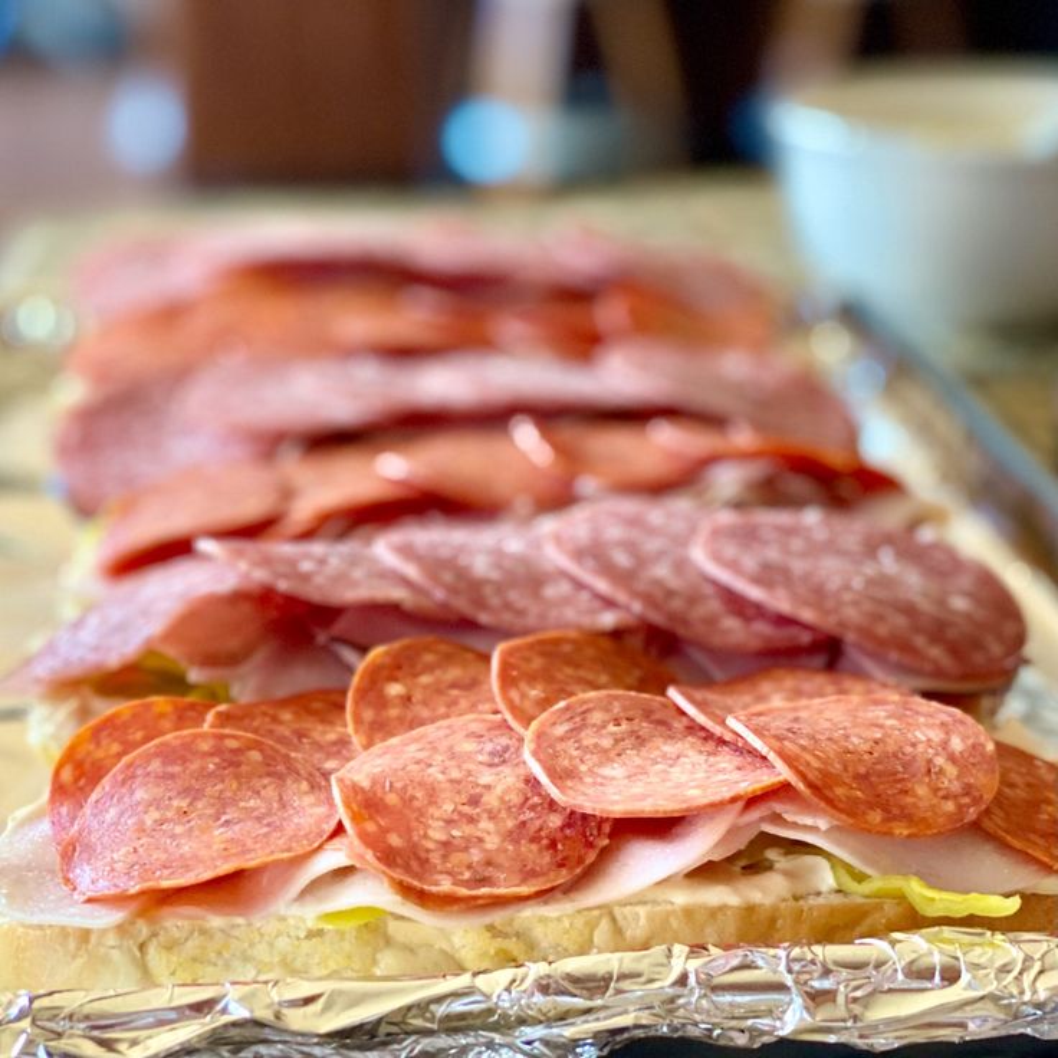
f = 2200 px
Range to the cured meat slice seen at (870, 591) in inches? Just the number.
20.3
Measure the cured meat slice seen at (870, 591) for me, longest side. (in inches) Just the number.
3.1
